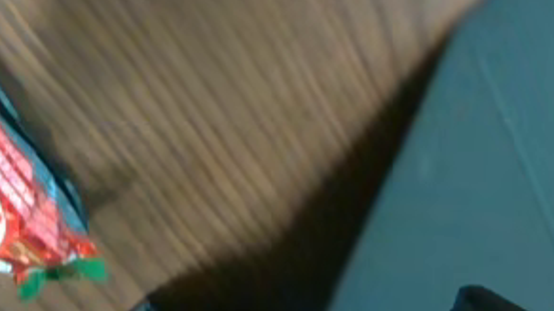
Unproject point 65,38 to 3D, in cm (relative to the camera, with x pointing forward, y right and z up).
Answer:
(17.8, -6.4, 3.5)

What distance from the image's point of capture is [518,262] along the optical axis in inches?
12.61

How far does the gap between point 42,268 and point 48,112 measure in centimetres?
4.8

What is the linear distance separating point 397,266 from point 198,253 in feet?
0.240

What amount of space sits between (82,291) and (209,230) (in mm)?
53

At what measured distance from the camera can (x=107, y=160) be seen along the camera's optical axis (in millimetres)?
205

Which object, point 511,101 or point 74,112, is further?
point 511,101

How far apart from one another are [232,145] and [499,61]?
0.125m

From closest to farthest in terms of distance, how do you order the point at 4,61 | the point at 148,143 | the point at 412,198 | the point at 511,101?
the point at 4,61, the point at 148,143, the point at 412,198, the point at 511,101

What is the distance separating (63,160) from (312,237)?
0.118 meters

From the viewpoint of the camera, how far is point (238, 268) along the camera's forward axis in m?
0.259

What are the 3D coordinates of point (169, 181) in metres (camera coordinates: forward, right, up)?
(0.222, -0.039, -0.009)

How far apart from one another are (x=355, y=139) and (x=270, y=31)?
6.6 centimetres

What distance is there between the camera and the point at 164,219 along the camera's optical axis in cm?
22.9

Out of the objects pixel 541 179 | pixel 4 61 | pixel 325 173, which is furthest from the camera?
pixel 541 179

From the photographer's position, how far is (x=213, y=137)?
0.223m

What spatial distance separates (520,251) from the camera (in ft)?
1.053

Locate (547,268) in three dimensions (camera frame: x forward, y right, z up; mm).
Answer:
(350, 134, -56)

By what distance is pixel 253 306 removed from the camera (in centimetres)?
27.5

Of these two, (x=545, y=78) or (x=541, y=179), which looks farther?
(x=541, y=179)

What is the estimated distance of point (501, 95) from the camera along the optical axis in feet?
0.941

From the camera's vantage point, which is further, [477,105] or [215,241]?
[477,105]

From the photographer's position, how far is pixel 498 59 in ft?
0.909
